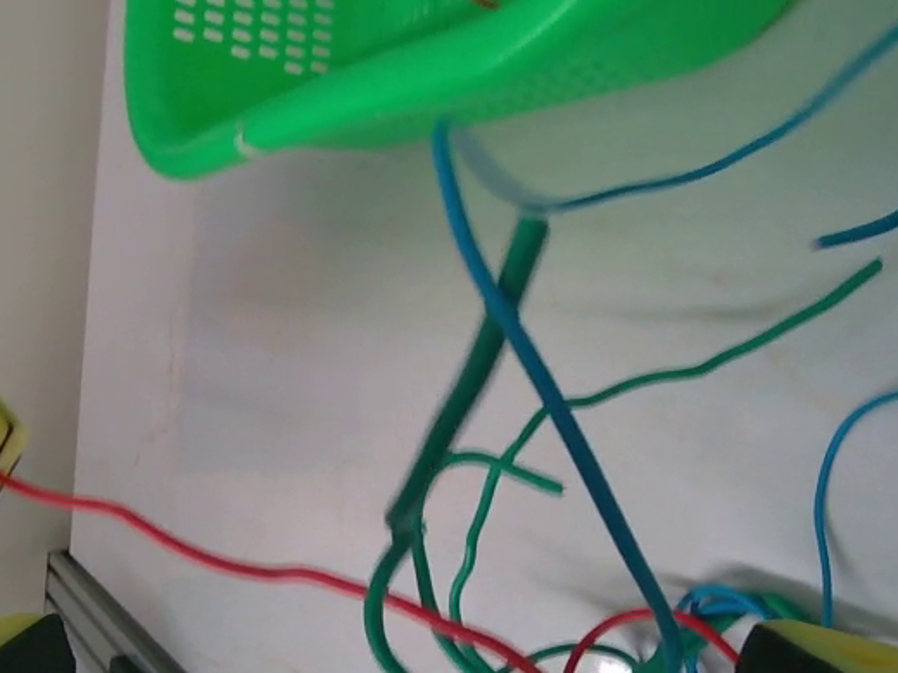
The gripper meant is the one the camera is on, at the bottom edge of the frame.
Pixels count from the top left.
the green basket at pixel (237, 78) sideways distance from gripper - Left by 7.0 centimetres.
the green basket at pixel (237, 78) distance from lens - 28.4 centimetres.
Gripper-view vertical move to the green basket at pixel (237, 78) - Up.
